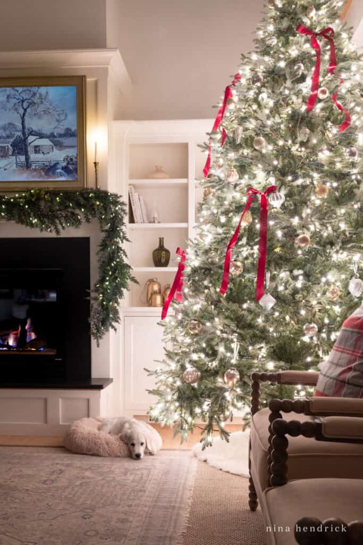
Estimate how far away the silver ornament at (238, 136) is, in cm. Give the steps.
Endpoints: (238, 126), (238, 143)
Real size ≈ 9.4 cm
Apparent size = 143 - 126 = 17 px
Focal length ≈ 500 px
Depth = focal length × real size / apparent size = 500 × 9.4 / 17 = 276.5 cm
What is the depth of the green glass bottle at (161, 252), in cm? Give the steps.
Endpoints: (161, 236), (160, 267)
Real size ≈ 25.7 cm
Apparent size = √((161 - 160)² + (267 - 236)²) = 31 px
Depth = focal length × real size / apparent size = 500 × 25.7 / 31 = 414.5 cm
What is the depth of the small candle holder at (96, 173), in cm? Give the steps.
Endpoints: (96, 161), (96, 188)
Real size ≈ 21.0 cm
Apparent size = 188 - 161 = 27 px
Depth = focal length × real size / apparent size = 500 × 21.0 / 27 = 388.9 cm
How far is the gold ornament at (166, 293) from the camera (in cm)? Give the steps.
Endpoints: (168, 284), (163, 302)
Real size ≈ 16.4 cm
Apparent size = √((168 - 163)² + (302 - 284)²) = 19 px
Depth = focal length × real size / apparent size = 500 × 16.4 / 19 = 431.6 cm
